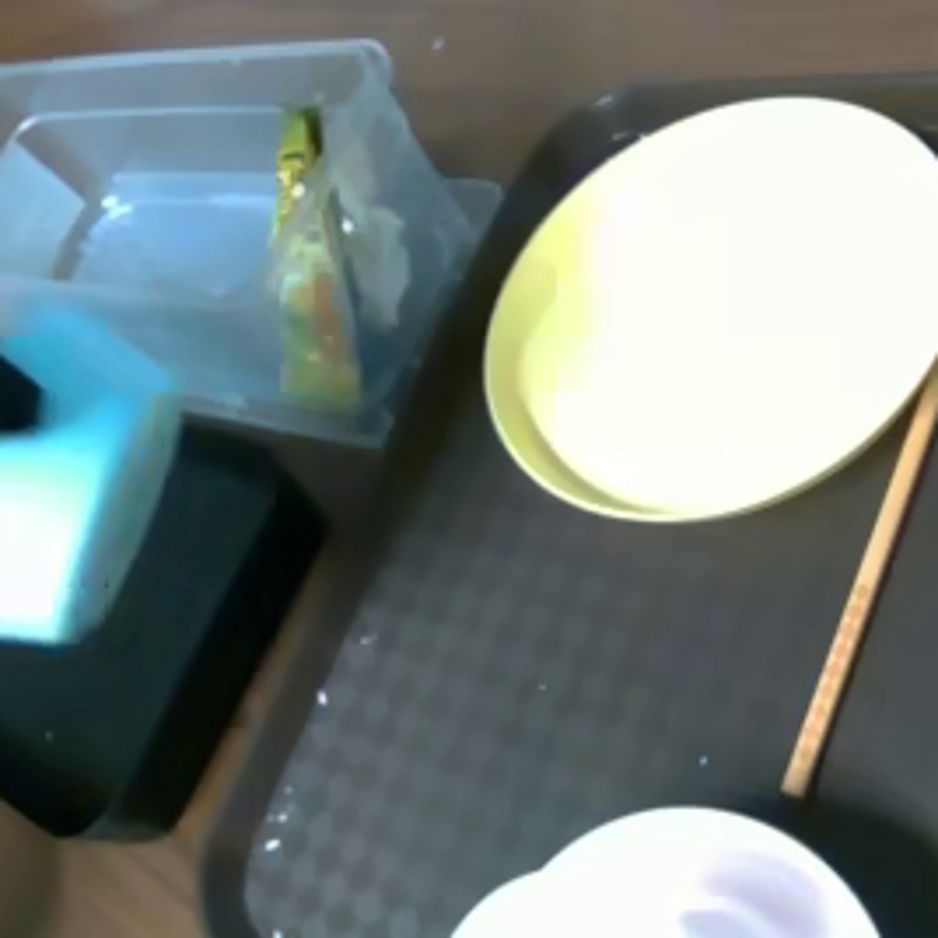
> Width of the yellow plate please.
18.2 cm
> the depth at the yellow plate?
43.6 cm
